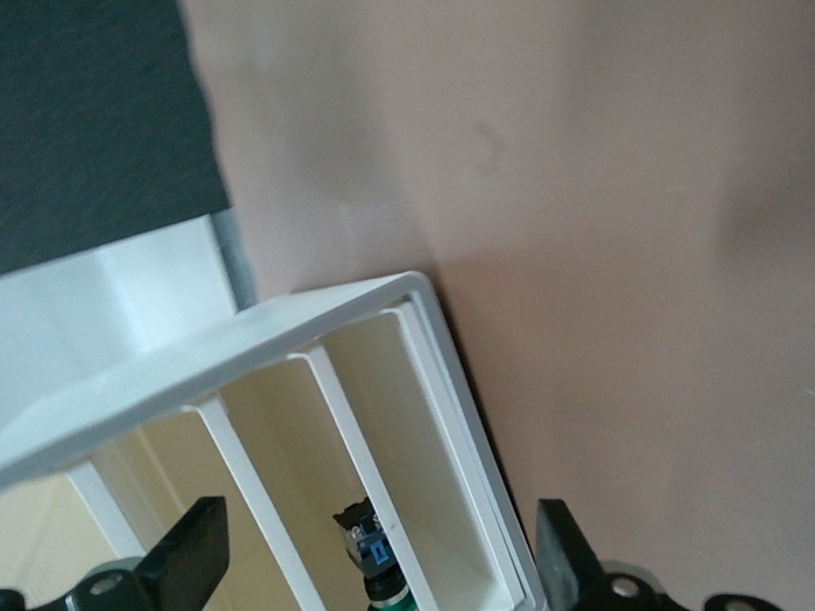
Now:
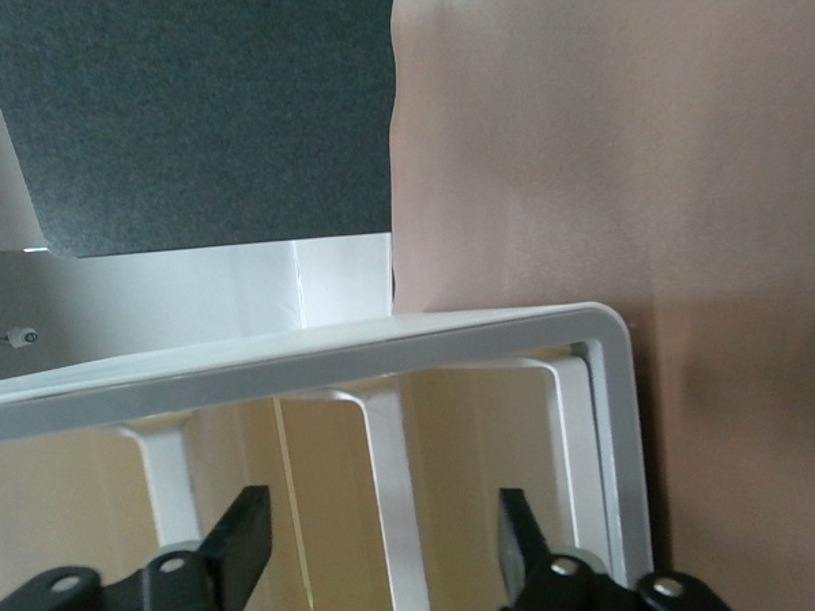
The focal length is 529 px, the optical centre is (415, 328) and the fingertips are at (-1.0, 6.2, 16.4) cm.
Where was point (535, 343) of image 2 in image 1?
[382, 301]
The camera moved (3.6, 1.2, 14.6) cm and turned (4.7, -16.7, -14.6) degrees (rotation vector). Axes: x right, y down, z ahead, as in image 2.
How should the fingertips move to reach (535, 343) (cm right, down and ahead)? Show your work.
Match in image 1: (382, 301)
Lens distortion: small, but there's too little parallax to triangulate reliably
Depth by eye ≈ 17.4 cm
Right of the camera = (x − centre x) × depth ÷ focal length = (535 − 415) × 17.4 ÷ 529 = 3.9 cm
Down from the camera = (y − centre y) × depth ÷ focal length = (343 − 328) × 17.4 ÷ 529 = 0.5 cm
From the fingertips = (right, down, depth) − fingertips = (3.9, 0.5, 17.4) − (-1.0, 6.2, 16.4) = (4.9, -5.7, 1.0) cm
Would the fingertips close on that exact spot? no
